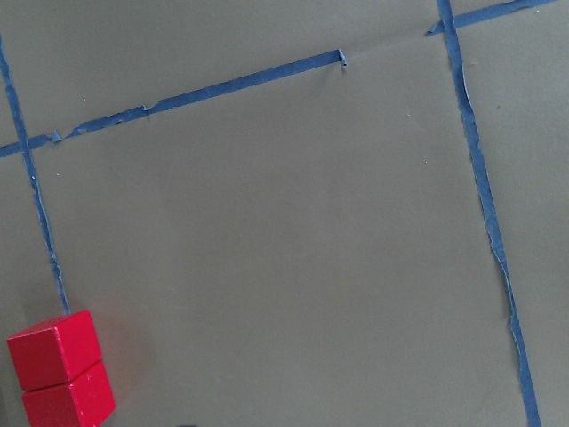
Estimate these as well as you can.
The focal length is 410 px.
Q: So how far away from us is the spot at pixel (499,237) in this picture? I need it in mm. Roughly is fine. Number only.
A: 343
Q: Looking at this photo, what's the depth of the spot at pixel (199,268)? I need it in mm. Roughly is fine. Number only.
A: 376
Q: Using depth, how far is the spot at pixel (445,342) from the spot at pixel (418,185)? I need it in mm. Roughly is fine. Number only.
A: 137
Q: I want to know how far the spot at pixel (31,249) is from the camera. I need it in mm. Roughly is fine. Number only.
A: 396
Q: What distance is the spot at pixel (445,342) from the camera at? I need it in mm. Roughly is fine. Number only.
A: 354
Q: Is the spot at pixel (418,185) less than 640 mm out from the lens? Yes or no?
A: yes
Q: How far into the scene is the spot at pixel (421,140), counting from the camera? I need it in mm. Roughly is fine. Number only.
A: 346
